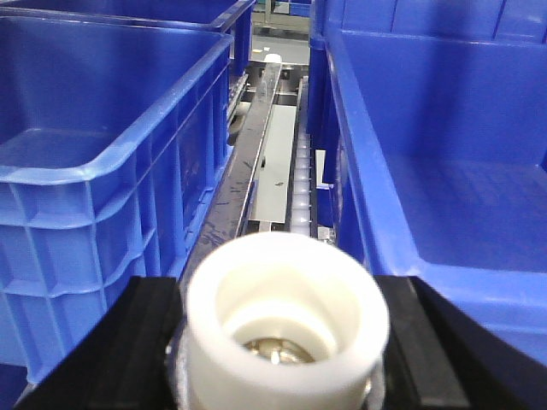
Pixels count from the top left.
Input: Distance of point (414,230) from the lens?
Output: 484 millimeters
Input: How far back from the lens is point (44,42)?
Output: 585 millimeters
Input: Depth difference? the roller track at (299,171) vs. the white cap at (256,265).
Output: 444 millimeters
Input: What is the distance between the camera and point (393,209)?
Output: 204 millimeters
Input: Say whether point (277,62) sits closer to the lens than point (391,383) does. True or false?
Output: False
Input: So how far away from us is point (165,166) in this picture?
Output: 326 millimeters
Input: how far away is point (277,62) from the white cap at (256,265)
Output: 964 millimeters
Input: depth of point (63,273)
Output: 249 millimeters
